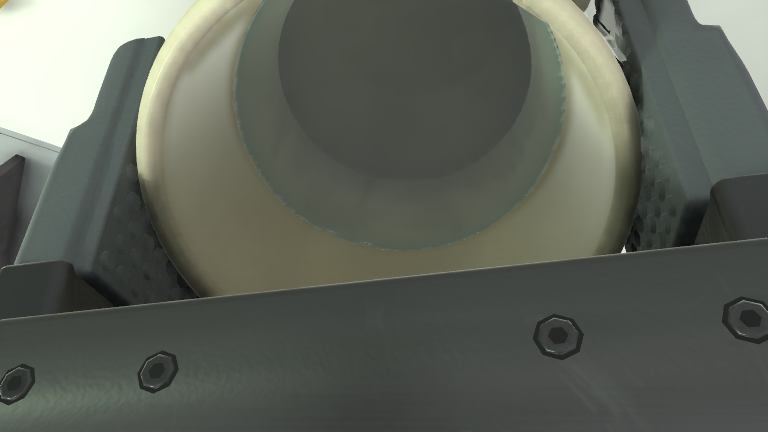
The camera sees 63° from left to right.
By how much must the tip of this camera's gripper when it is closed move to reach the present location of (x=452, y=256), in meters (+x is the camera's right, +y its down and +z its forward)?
(0.015, 0.038, 0.016)

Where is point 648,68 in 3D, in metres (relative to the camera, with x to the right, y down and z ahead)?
(0.038, -0.021, 0.090)

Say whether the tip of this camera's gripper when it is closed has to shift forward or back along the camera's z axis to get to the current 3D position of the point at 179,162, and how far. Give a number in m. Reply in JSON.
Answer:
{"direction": "back", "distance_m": 0.019}

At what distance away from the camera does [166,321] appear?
0.073 meters

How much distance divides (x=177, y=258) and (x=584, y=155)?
7.5 centimetres

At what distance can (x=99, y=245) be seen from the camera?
0.303ft

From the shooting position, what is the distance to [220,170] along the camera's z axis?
5.00 inches

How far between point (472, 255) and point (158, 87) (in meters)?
0.077

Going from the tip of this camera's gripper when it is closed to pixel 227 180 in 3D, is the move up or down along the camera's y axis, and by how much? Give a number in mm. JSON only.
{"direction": "down", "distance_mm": 22}

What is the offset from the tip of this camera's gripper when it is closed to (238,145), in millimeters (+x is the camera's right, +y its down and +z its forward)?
(-33, 14, 9)

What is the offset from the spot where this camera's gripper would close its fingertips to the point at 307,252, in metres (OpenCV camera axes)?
(-0.018, 0.037, 0.013)

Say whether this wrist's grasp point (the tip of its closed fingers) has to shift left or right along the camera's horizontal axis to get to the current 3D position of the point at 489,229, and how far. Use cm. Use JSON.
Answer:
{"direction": "right", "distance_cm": 2.3}

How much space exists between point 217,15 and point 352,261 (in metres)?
0.071

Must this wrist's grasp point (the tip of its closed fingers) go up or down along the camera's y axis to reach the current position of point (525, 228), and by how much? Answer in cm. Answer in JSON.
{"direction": "down", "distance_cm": 3.2}

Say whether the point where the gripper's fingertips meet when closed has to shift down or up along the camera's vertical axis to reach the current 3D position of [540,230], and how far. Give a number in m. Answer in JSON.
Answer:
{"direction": "down", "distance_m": 0.032}

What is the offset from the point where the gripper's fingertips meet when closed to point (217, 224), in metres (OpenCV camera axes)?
(-0.033, 0.031, -0.007)

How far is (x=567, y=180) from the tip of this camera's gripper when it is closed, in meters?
0.042

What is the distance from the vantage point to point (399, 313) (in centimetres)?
6.7

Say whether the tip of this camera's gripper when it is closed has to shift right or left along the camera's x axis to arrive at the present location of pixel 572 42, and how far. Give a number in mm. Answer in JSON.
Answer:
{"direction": "right", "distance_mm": 25}

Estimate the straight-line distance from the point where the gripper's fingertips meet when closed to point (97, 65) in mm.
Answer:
112
